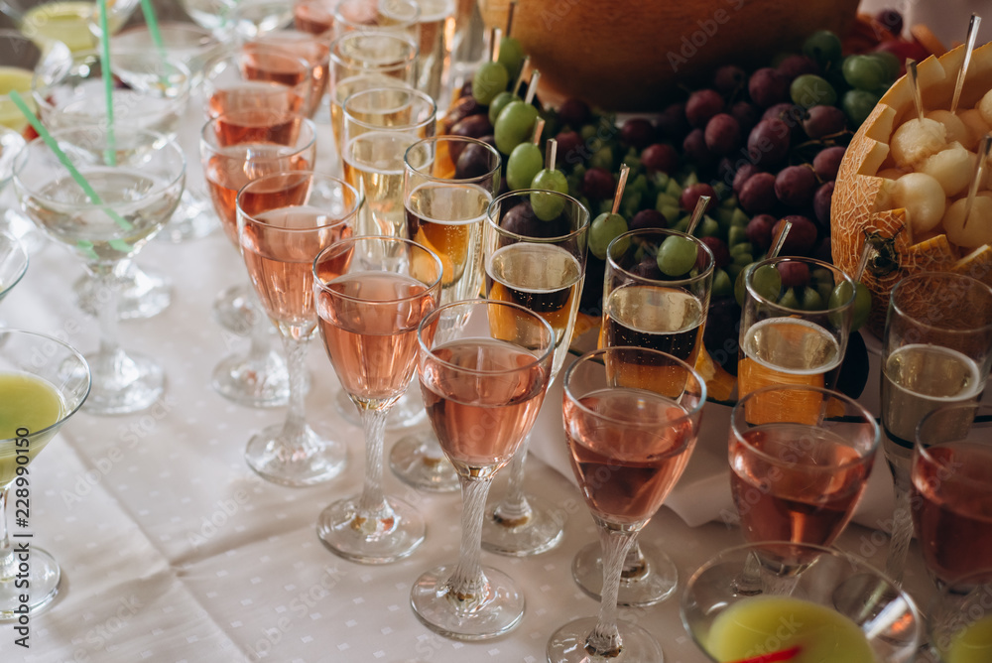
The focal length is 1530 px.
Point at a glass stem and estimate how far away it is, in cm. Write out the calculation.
Position in the image: (471, 547)
Edge pixels: (466, 610), (475, 476)
Size in pixels = sqrt((475 - 466)^2 + (610 - 476)^2) = 134 px
Physical size ≈ 6.3 cm
Depth = focal length * physical size / size in pixels = 1530 * 6.3 / 134 = 71.9 cm
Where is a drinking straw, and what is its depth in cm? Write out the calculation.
Position in the image: (65, 160)
Edge pixels: (10, 91), (124, 229)
Size in pixels = sqrt((124 - 10)^2 + (229 - 91)^2) = 179 px
Physical size ≈ 9.8 cm
Depth = focal length * physical size / size in pixels = 1530 * 9.8 / 179 = 83.8 cm
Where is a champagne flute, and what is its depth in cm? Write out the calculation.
Position in the image: (661, 330)
Edge pixels: (625, 603), (661, 231)
Size in pixels = sqrt((661 - 625)^2 + (603 - 231)^2) = 374 px
Physical size ≈ 17.0 cm
Depth = focal length * physical size / size in pixels = 1530 * 17.0 / 374 = 69.5 cm
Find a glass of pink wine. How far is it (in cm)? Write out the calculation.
Position in the image: (478, 442)
Edge pixels: (463, 638), (490, 302)
Size in pixels = sqrt((490 - 463)^2 + (638 - 302)^2) = 337 px
Physical size ≈ 14.7 cm
Depth = focal length * physical size / size in pixels = 1530 * 14.7 / 337 = 66.7 cm
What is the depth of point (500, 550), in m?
0.760
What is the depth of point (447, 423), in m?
0.650
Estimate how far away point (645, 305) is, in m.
0.696
